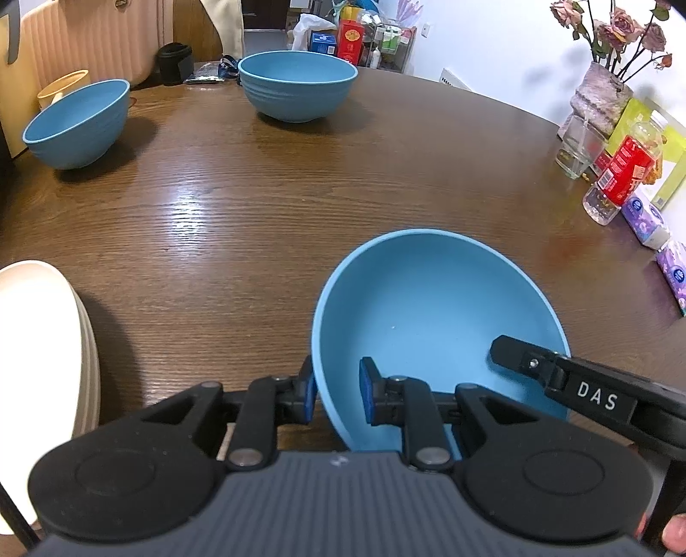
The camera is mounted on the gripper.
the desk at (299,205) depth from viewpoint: 29 centimetres
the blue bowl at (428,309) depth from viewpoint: 20 centimetres
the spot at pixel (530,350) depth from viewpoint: 15 centimetres
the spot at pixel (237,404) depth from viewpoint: 9 centimetres
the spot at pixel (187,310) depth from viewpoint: 21 centimetres
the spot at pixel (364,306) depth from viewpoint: 19 centimetres
